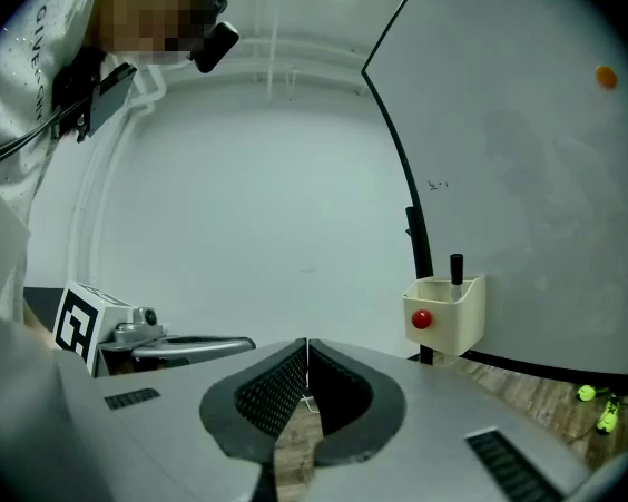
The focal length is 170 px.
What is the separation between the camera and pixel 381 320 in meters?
1.599

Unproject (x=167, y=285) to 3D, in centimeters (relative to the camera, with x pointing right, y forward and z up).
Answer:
(-124.9, 113.2, -29.5)

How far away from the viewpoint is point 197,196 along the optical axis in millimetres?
1267

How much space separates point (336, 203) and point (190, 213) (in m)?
1.352

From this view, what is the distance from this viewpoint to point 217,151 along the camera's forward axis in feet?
4.419

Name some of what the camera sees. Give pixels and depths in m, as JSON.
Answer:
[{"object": "cream holder", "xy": [447, 314], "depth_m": 0.210}]

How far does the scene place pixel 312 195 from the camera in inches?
60.80

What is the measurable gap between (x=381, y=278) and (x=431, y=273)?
1384 millimetres

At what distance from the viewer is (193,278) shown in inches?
47.25

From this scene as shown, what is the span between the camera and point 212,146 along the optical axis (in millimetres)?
1336

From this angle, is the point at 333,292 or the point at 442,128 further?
the point at 333,292

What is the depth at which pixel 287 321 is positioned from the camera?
1375mm

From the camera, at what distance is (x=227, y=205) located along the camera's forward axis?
1.331 m

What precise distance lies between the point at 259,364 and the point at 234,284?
1394 millimetres

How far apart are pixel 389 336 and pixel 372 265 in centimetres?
79.8

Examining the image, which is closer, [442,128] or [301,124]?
[442,128]

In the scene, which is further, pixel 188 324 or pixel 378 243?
pixel 378 243

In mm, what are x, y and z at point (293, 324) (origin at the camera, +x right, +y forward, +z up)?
(-176, 1385, -643)
